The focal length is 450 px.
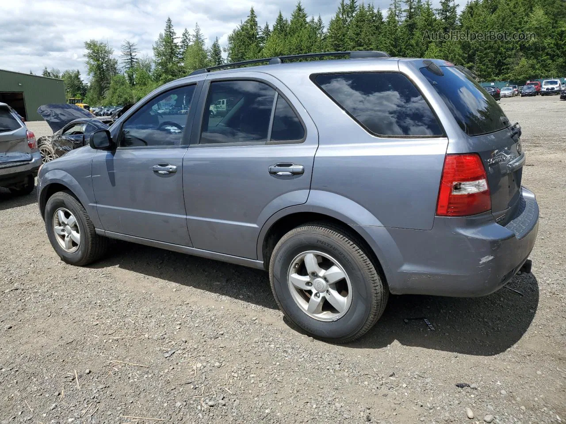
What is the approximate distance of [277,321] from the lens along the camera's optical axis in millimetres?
3545

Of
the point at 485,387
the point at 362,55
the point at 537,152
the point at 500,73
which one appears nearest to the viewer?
the point at 485,387

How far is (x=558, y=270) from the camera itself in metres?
4.18

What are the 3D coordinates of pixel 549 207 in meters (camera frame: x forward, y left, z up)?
(6.20, -3.71, 0.06)

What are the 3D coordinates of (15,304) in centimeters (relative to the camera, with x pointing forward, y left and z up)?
(401, 240, -83)

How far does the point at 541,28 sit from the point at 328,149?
87.5m

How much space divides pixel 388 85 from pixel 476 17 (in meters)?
88.8

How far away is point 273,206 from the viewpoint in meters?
3.17

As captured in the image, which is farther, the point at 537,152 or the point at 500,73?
the point at 500,73

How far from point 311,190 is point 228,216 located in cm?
79

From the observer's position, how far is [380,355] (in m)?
3.04

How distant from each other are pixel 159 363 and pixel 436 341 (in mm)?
1940

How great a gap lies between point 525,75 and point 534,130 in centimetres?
6320

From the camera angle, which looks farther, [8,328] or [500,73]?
[500,73]

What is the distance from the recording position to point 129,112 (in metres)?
4.16

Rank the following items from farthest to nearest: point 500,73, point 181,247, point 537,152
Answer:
point 500,73, point 537,152, point 181,247

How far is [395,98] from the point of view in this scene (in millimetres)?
2816

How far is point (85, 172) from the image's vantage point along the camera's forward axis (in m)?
4.44

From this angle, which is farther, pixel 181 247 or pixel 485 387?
pixel 181 247

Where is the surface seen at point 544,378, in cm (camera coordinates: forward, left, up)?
(271, -159, -101)

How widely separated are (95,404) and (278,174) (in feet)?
6.03

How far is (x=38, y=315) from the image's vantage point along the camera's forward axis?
3.79 metres

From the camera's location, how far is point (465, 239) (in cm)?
259
